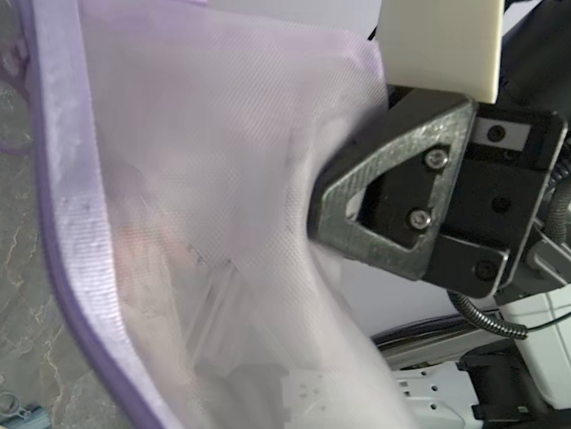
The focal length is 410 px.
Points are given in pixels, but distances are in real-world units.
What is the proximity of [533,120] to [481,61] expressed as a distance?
0.023 metres

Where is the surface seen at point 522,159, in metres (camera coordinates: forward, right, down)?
(0.146, 0.071, -0.016)

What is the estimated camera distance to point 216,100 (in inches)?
4.27

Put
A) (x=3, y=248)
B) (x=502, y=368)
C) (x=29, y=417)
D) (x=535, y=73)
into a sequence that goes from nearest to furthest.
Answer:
1. (x=535, y=73)
2. (x=29, y=417)
3. (x=3, y=248)
4. (x=502, y=368)

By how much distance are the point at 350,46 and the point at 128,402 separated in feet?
0.350

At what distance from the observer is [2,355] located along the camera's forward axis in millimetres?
340

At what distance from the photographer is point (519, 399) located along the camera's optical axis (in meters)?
0.408

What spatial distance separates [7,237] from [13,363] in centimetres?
12.6

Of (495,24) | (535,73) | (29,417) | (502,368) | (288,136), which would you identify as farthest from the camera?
(502,368)

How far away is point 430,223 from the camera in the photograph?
0.457 feet

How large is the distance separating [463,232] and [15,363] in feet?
1.280

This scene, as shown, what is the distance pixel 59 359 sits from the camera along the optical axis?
0.389 m

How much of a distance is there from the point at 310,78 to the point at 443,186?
0.176 feet

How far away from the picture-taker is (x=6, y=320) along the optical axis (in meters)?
0.357

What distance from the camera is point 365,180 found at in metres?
0.120

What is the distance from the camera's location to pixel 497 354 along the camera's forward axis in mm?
431

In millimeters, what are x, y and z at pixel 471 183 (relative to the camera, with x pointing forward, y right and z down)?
(150, 59, -9)

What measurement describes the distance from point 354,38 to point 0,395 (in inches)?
15.42

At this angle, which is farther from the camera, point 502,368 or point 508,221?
point 502,368

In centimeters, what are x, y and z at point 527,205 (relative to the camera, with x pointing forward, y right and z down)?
(14.5, 7.3, -0.2)

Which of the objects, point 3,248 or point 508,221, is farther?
point 3,248

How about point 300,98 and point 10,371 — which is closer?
point 300,98

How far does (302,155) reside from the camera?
0.382ft
